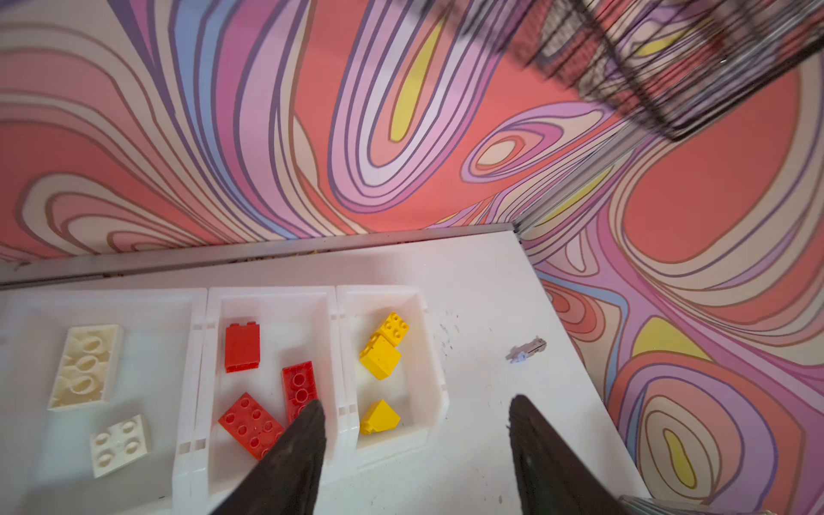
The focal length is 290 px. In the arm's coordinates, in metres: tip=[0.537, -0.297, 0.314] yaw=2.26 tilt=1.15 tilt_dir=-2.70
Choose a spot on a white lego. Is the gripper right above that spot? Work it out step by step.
White lego: at (84, 381)
Going straight down, the gripper lands at: (281, 455)
Error right in the picture ≈ -0.177 m
Error up in the picture ≈ 0.046 m
Picture right, in the arm's axes = (cos(yaw), sin(yaw)) = (cos(2.26), sin(2.26)) = (-0.636, 0.772)
Picture up, in the arm's axes = (-sin(yaw), cos(yaw)) = (-0.772, -0.636)
Move = error right × picture right + error up × picture up = -0.177 × (-0.636, 0.772) + 0.046 × (-0.772, -0.636) = (0.077, -0.166) m
Goal = tip + move = (0.537, -0.297) + (0.077, -0.166) = (0.614, -0.463) m
Length of the move = √(0.077² + (-0.166)²) = 0.183 m
Lined up (within 0.02 m)? 0.183 ≥ 0.02, so no
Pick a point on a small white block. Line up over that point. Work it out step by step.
Small white block: at (121, 444)
Going straight down, the gripper lands at: (281, 455)
Error right in the picture ≈ -0.133 m
Error up in the picture ≈ 0.005 m
Picture right, in the arm's axes = (cos(yaw), sin(yaw)) = (cos(2.26), sin(2.26)) = (-0.636, 0.772)
Picture up, in the arm's axes = (-sin(yaw), cos(yaw)) = (-0.772, -0.636)
Move = error right × picture right + error up × picture up = -0.133 × (-0.636, 0.772) + 0.005 × (-0.772, -0.636) = (0.081, -0.106) m
Goal = tip + move = (0.537, -0.297) + (0.081, -0.106) = (0.618, -0.403) m
Length of the move = √(0.081² + (-0.106)²) = 0.133 m
Lined up to begin with (within 0.02 m)? 0.133 ≥ 0.02, so no
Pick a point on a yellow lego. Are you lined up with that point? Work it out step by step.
Yellow lego: at (379, 356)
Going straight down, the gripper lands at: (281, 455)
Error right in the picture ≈ 0.087 m
Error up in the picture ≈ 0.099 m
Picture right, in the arm's axes = (cos(yaw), sin(yaw)) = (cos(2.26), sin(2.26)) = (-0.636, 0.772)
Picture up, in the arm's axes = (-sin(yaw), cos(yaw)) = (-0.772, -0.636)
Move = error right × picture right + error up × picture up = 0.087 × (-0.636, 0.772) + 0.099 × (-0.772, -0.636) = (-0.132, 0.004) m
Goal = tip + move = (0.537, -0.297) + (-0.132, 0.004) = (0.405, -0.293) m
Length of the move = √((-0.132)² + 0.004²) = 0.132 m
Lined up (within 0.02 m)? 0.132 ≥ 0.02, so no
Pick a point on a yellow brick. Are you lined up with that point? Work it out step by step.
Yellow brick: at (393, 328)
Going straight down, the gripper lands at: (281, 455)
Error right in the picture ≈ 0.101 m
Error up in the picture ≈ 0.134 m
Picture right, in the arm's axes = (cos(yaw), sin(yaw)) = (cos(2.26), sin(2.26)) = (-0.636, 0.772)
Picture up, in the arm's axes = (-sin(yaw), cos(yaw)) = (-0.772, -0.636)
Move = error right × picture right + error up × picture up = 0.101 × (-0.636, 0.772) + 0.134 × (-0.772, -0.636) = (-0.168, -0.007) m
Goal = tip + move = (0.537, -0.297) + (-0.168, -0.007) = (0.369, -0.304) m
Length of the move = √((-0.168)² + (-0.007)²) = 0.168 m
Lined up (within 0.02 m)? 0.168 ≥ 0.02, so no
